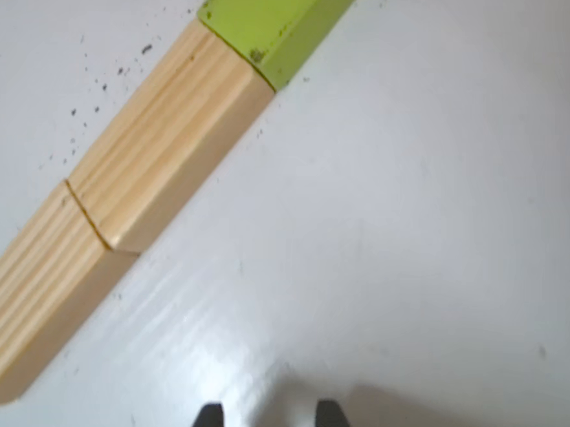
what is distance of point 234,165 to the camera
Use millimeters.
Looks like 123 millimeters.
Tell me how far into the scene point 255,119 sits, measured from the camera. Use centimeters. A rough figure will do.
Maybe 12 centimeters.
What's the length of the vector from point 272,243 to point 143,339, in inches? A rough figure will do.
approx 2 inches
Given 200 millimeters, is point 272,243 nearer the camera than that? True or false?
True.
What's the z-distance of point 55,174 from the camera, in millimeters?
It's 146 millimeters away.
